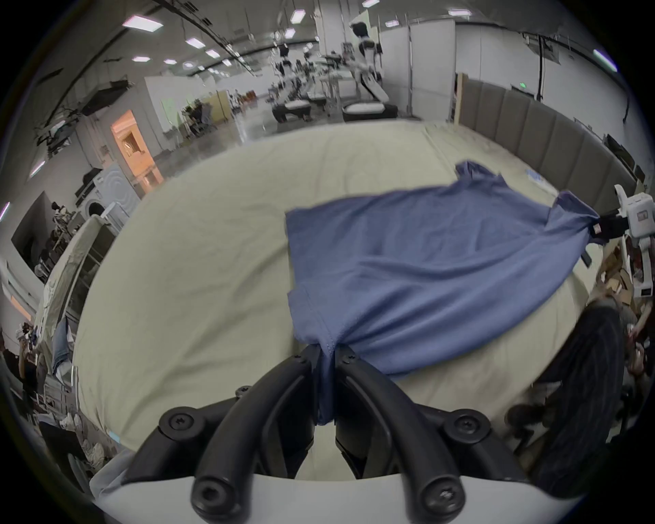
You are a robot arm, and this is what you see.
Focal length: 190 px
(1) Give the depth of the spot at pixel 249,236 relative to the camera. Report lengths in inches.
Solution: 13.8 in
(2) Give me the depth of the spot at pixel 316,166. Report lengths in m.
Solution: 0.503 m
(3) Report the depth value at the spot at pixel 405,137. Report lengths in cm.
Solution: 63.6 cm
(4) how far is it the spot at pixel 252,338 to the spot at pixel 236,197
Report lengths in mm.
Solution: 385 mm
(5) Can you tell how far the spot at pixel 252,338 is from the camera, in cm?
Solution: 22.6 cm
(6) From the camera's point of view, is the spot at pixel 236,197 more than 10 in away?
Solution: yes
